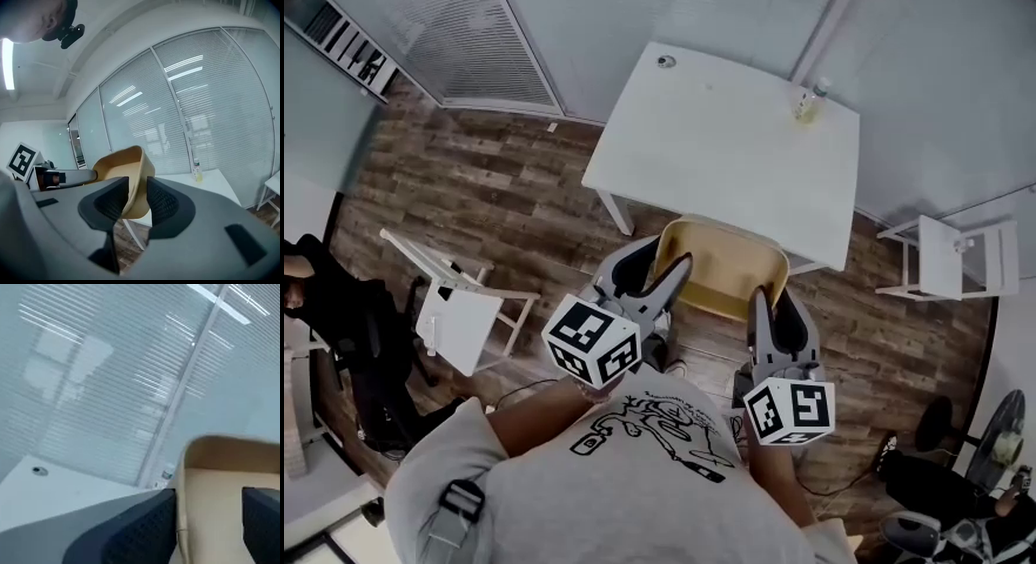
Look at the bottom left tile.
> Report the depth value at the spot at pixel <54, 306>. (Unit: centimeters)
72.9 cm
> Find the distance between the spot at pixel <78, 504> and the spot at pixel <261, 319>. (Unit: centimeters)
123.6 cm
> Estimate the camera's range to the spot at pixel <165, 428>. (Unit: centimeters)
88.5 cm
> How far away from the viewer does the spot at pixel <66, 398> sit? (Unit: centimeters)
83.4 cm
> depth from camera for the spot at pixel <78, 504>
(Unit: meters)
0.684 m
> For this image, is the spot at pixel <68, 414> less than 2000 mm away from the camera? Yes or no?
yes
